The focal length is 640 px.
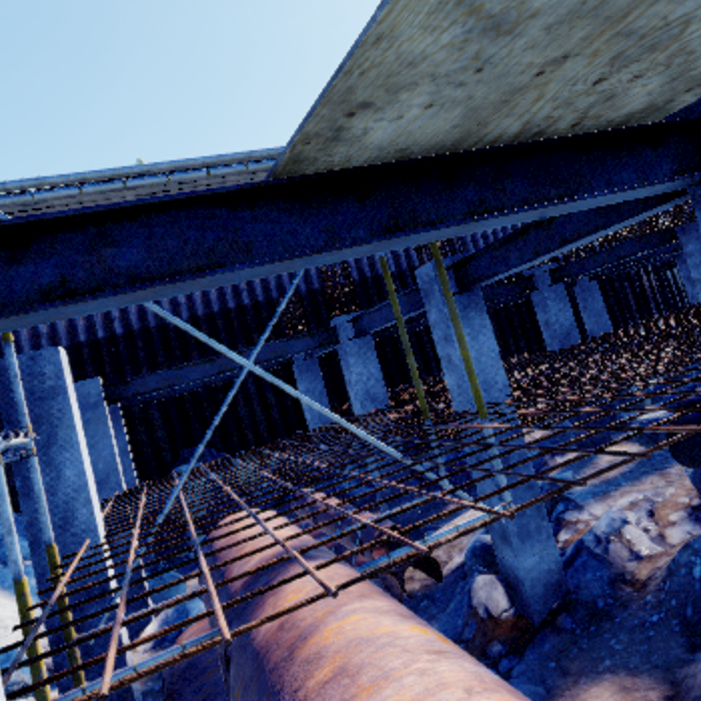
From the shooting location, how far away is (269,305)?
22.8 meters

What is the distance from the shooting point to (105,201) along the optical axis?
257 inches

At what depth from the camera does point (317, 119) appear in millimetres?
2315

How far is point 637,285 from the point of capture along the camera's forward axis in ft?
89.4

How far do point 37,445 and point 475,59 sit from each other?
6376mm

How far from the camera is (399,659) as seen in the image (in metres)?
3.21

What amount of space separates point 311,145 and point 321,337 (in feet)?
35.4

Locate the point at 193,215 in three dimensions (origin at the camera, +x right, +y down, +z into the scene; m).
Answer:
(-0.69, -0.63, 2.94)

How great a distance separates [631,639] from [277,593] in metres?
4.57

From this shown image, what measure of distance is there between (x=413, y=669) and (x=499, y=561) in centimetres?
616

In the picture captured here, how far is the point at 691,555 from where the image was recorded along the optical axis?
706 centimetres

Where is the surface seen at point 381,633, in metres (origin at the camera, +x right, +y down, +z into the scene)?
(0.19, 1.45, 3.58)

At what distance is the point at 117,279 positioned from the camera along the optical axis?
9.30 ft

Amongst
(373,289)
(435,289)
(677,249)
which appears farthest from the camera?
(373,289)

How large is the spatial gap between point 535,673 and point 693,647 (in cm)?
184

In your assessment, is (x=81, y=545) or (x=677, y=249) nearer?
(x=81, y=545)

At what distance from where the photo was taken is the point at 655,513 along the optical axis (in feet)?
30.5

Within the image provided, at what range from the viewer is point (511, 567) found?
27.9ft

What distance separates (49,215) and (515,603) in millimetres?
7911

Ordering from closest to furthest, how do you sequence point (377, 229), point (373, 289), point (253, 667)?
point (377, 229), point (253, 667), point (373, 289)

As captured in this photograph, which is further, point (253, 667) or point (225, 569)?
point (225, 569)

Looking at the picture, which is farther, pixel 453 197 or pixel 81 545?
pixel 81 545

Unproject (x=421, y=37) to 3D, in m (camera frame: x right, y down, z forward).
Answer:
(0.22, -0.97, 1.85)
